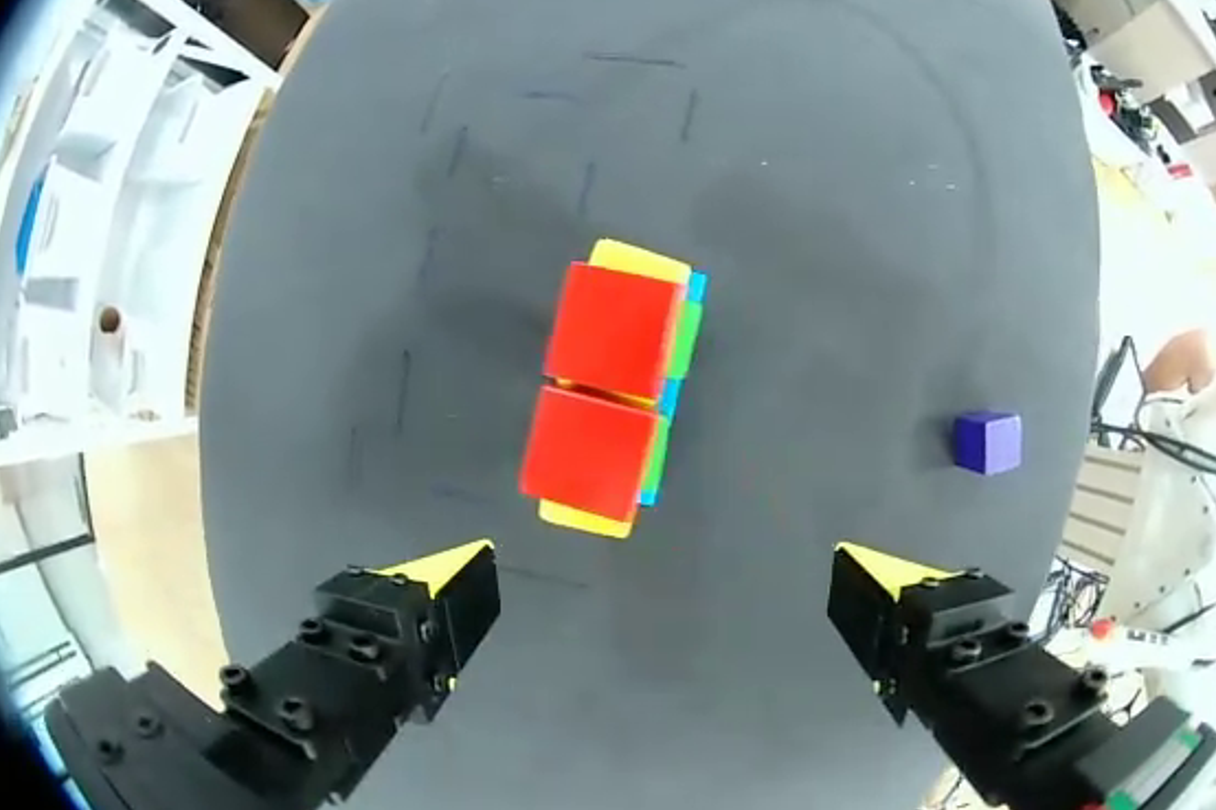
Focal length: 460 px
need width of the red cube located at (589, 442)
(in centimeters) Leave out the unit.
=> 3.1
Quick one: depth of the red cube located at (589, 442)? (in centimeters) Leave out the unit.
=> 11.4
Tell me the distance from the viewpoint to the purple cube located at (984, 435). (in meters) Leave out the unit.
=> 0.207
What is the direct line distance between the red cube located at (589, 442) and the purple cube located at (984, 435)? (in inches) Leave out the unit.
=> 8.5
